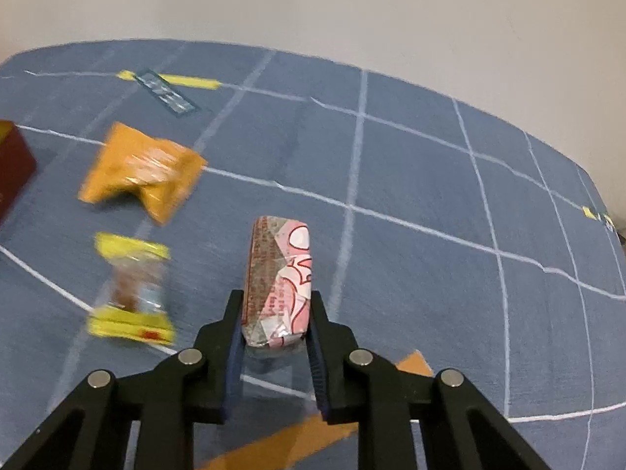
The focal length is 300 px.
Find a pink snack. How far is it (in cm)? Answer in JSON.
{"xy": [275, 314], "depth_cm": 9.7}
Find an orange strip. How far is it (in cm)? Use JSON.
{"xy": [289, 446], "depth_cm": 11.0}
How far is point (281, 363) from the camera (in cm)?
13.7
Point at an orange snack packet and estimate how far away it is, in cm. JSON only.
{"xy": [157, 170], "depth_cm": 17.9}
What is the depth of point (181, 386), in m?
0.064
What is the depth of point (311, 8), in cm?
31.2
